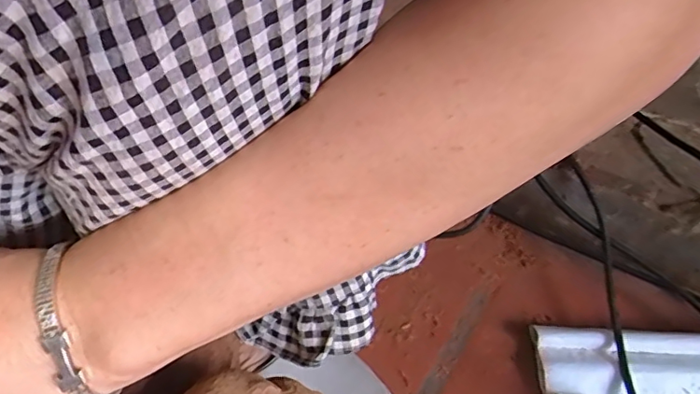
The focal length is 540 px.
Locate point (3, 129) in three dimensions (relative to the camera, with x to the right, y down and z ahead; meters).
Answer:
(-0.095, -0.018, 0.148)

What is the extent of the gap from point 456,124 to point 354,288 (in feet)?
0.420

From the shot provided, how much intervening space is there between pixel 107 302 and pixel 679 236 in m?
0.518

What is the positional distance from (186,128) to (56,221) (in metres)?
0.133

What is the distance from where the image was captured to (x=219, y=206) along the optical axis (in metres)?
0.166

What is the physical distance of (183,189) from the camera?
171 millimetres

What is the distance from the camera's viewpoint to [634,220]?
51.7cm

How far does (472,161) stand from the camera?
15.3 cm

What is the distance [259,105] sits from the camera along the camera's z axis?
152 millimetres

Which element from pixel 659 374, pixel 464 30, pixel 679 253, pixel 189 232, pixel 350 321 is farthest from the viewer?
pixel 679 253

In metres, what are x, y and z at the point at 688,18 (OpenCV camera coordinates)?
(0.093, -0.049, 0.151)

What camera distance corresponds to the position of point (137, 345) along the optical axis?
0.571 ft

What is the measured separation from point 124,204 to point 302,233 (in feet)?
0.184

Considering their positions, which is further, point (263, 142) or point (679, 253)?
point (679, 253)

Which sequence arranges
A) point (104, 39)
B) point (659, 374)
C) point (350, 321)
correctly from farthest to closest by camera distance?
point (659, 374), point (350, 321), point (104, 39)

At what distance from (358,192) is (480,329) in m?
0.367

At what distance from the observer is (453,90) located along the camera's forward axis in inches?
5.73

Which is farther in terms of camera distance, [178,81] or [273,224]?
[273,224]

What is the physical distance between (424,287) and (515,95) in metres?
0.390

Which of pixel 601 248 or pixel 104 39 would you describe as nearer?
pixel 104 39

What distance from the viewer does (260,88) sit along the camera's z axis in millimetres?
144

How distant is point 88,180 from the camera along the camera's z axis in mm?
155

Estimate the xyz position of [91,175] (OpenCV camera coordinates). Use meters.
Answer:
(-0.073, -0.006, 0.152)
